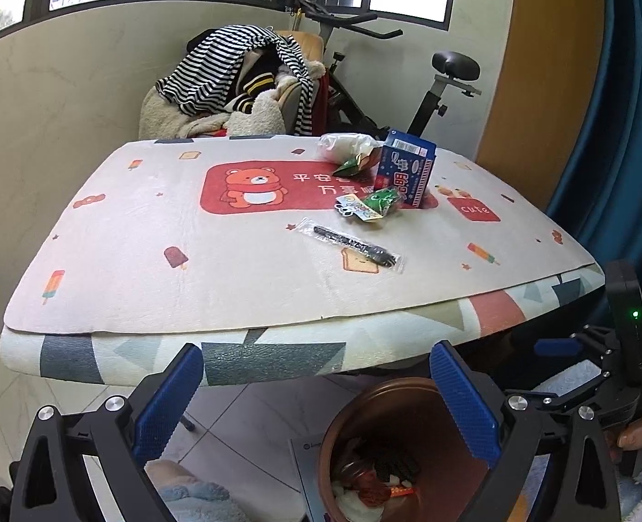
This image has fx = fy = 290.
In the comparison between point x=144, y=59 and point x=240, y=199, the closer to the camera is point x=240, y=199.
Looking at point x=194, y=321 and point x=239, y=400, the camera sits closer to point x=194, y=321.
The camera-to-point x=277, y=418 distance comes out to 61 cm.
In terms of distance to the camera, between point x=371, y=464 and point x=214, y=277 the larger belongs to point x=371, y=464.
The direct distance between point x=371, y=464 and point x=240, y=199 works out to 53 cm.
